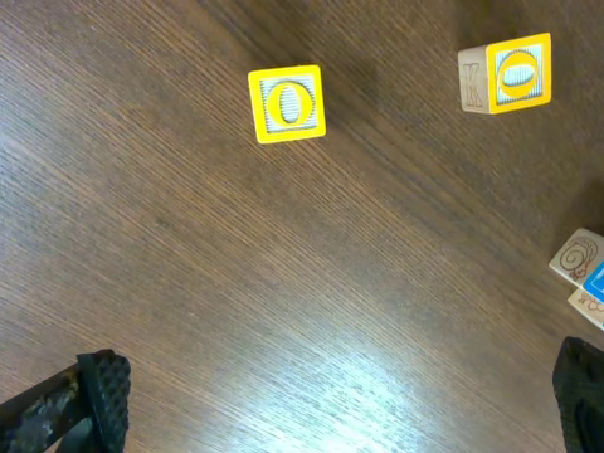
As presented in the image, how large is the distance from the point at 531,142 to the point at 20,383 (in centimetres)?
32.5

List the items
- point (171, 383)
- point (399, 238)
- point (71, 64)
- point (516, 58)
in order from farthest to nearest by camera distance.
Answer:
point (171, 383)
point (399, 238)
point (71, 64)
point (516, 58)

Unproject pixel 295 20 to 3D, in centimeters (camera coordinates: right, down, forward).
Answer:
(-0.3, -9.8, 19.5)

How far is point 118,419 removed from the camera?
0.088 meters

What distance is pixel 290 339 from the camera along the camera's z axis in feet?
0.816

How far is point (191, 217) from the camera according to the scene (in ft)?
0.728

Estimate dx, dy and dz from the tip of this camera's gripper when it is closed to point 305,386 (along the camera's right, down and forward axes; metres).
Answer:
(-0.003, 0.068, 0.165)

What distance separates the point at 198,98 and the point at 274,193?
2.36 inches

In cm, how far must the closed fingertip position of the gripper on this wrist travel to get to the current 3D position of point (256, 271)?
14.2

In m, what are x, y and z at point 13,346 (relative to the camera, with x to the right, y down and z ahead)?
(-0.163, 0.068, 0.240)

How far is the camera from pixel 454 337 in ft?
0.836

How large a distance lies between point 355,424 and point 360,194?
0.159 m

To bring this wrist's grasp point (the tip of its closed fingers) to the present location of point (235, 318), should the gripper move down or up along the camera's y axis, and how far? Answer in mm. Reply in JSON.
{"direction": "down", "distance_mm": 20}

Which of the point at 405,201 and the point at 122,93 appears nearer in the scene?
the point at 122,93

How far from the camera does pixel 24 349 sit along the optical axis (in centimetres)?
24.1

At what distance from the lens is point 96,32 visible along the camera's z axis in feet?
0.632

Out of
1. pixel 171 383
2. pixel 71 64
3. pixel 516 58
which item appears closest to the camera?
pixel 516 58

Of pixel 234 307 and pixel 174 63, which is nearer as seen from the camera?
pixel 174 63

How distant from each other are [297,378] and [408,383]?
0.241 ft

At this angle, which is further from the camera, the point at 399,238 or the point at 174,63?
the point at 399,238

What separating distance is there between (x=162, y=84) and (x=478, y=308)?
22.0 centimetres

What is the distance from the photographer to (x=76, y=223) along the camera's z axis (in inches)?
8.67

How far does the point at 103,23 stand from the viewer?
192 mm

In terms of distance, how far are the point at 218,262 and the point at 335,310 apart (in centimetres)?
7.4

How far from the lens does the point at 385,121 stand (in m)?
0.211

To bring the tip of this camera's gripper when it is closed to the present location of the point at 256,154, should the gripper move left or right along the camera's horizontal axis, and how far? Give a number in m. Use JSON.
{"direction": "left", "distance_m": 0.029}

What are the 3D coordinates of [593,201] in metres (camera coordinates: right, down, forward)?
(0.174, -0.015, 0.231)
